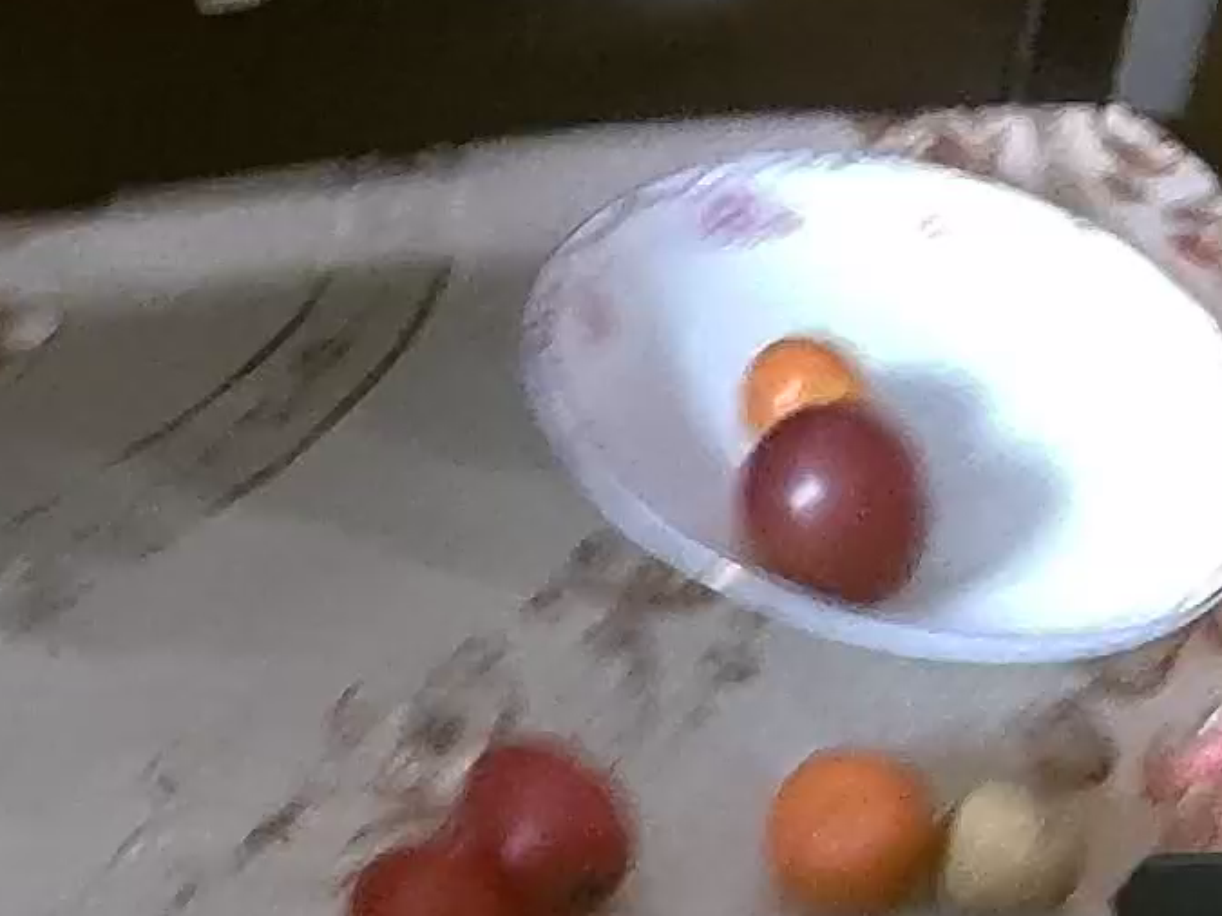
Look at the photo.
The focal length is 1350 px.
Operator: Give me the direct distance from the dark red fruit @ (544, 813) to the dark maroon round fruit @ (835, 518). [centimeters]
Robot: about 8.0 cm
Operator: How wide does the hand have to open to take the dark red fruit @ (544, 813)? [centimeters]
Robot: about 3.1 cm
